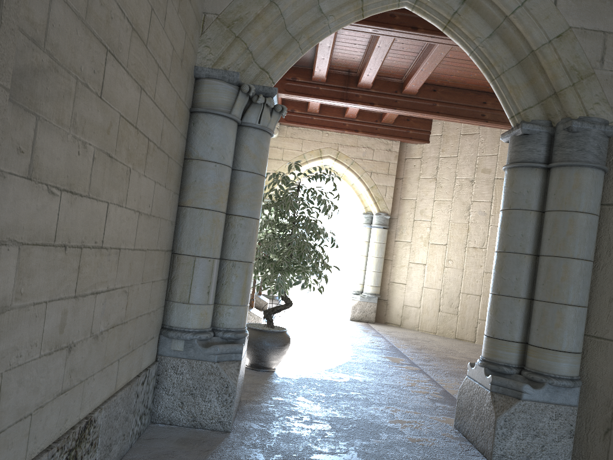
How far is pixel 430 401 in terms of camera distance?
3.73 m

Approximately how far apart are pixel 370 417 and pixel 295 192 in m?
1.64

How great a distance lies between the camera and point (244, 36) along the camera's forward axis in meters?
2.59

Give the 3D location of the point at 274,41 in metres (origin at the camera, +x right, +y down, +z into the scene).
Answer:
(-0.17, -1.11, 2.76)

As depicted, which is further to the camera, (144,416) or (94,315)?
(144,416)

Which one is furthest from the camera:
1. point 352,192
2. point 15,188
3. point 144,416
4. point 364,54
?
point 352,192

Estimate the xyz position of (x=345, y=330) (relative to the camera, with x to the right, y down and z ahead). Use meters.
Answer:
(0.52, 1.01, 7.10)

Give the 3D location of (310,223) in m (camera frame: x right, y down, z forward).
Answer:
(0.03, -0.23, 3.87)

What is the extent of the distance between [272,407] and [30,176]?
7.39 feet

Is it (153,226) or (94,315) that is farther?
(153,226)

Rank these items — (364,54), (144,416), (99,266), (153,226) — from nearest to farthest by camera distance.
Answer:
1. (99,266)
2. (153,226)
3. (144,416)
4. (364,54)

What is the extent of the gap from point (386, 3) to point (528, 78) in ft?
2.79

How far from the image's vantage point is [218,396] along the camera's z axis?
256 cm

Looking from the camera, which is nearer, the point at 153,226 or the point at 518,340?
the point at 153,226

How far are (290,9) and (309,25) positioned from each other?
14cm

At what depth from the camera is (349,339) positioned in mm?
6298

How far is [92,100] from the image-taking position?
1395 millimetres

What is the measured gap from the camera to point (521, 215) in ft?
9.19

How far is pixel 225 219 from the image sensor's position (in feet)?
8.97

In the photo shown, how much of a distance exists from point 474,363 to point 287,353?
2128 millimetres

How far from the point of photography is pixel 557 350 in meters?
2.65

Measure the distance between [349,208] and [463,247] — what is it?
3.01 metres

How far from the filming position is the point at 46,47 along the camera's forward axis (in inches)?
44.0
